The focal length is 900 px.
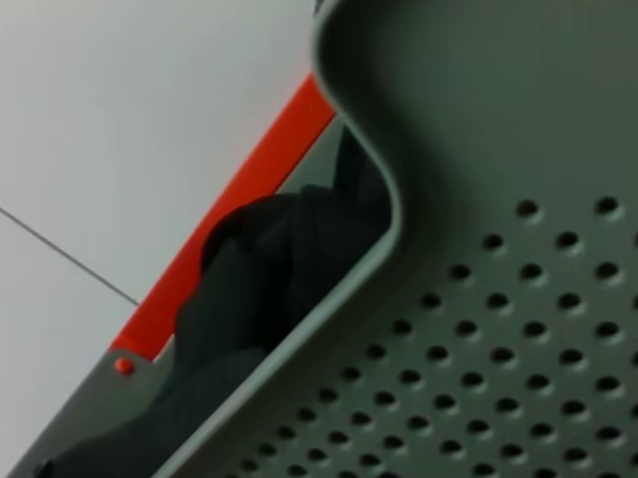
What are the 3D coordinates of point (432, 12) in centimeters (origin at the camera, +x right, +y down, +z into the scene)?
(2.0, -3.9, 15.9)

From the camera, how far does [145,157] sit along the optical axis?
0.549m

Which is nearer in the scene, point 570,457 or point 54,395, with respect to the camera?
point 570,457

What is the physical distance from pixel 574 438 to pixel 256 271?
15.0cm

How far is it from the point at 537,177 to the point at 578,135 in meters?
0.011

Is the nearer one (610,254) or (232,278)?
(610,254)

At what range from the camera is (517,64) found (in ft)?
0.523

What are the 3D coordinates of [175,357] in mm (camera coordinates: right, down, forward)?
(-53, 44, 338)

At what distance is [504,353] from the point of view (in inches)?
7.70

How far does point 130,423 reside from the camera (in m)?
0.298

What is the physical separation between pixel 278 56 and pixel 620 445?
334 millimetres

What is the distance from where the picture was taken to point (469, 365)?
0.648 ft

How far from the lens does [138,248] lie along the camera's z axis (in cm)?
59.2

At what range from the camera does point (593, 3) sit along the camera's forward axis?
15.1 cm

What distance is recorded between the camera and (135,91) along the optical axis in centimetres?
52.6

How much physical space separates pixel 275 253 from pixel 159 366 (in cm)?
15.2

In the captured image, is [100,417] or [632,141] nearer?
[632,141]

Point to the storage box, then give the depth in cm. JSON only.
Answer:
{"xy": [589, 368], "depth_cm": 18.9}
